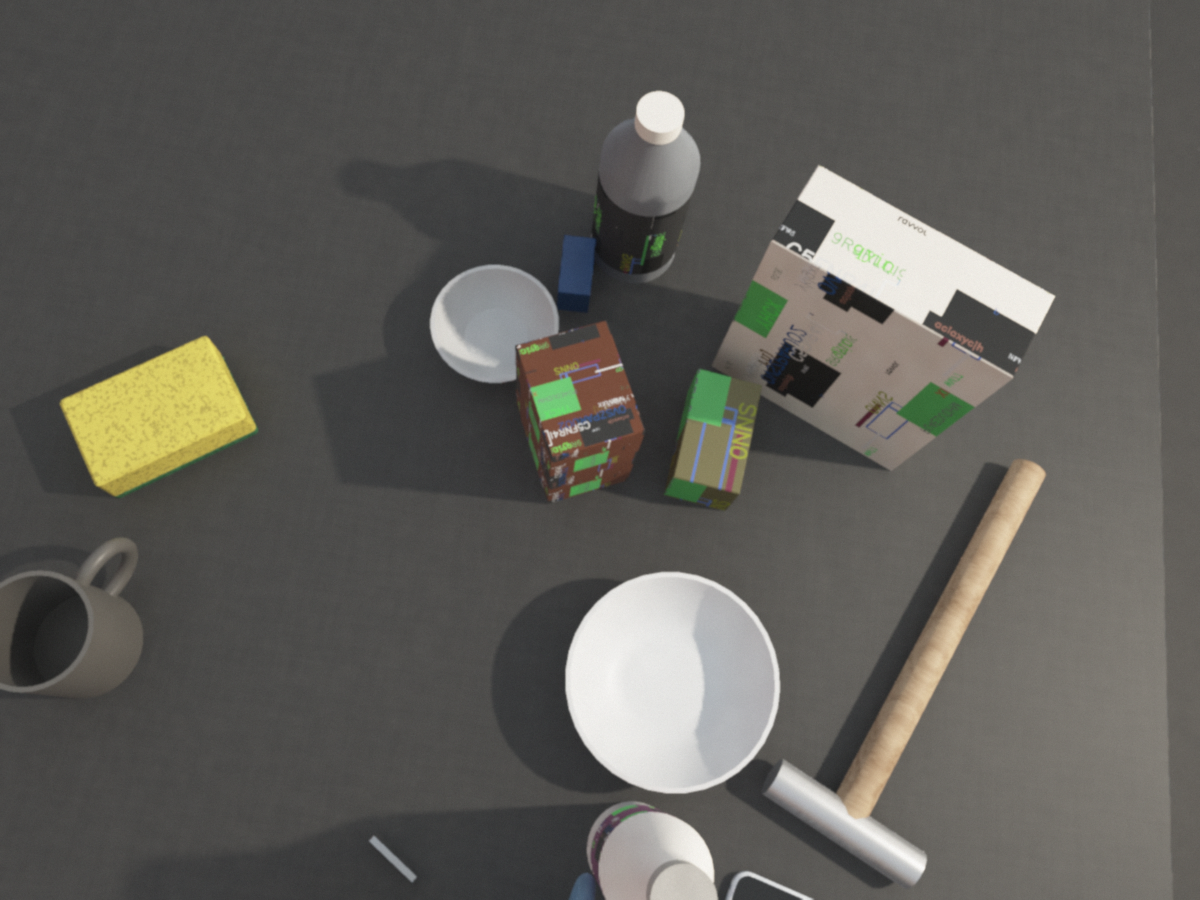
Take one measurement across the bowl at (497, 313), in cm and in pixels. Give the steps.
Actual span ≈ 9.1 cm
Endpoints: (450, 365), (532, 276)
Span in the image = √((532 - 450)² + (365 - 276)²) = 121 px
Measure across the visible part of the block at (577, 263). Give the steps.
Actual span ≈ 5.5 cm
Endpoints: (572, 310), (580, 237)
Span in the image = √((580 - 572)² + (310 - 237)²) = 73 px
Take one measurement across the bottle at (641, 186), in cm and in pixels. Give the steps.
Actual span ≈ 6.5 cm
Endpoints: (597, 181), (692, 193)
Span in the image = √((692 - 597)² + (193 - 181)²) = 96 px
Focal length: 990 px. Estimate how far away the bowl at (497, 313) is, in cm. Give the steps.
Distance = focal length · actual span / span in the image = 990 · 9.1 / 121 = 74.5 cm
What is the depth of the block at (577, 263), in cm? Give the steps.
Distance = focal length · actual span / span in the image = 990 · 5.5 / 73 = 74.6 cm
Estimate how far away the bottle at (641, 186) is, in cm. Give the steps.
Distance = focal length · actual span / span in the image = 990 · 6.5 / 96 = 67.0 cm
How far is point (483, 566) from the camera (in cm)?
70.8
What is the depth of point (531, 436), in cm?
69.9
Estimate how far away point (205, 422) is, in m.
0.686
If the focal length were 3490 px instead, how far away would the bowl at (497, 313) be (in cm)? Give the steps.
Distance = focal length · actual span / span in the image = 3490 · 9.1 / 121 = 262.5 cm
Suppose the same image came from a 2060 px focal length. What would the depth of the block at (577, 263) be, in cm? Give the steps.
Distance = focal length · actual span / span in the image = 2060 · 5.5 / 73 = 155.2 cm
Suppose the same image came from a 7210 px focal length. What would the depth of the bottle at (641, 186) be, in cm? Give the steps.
Distance = focal length · actual span / span in the image = 7210 · 6.5 / 96 = 488.2 cm
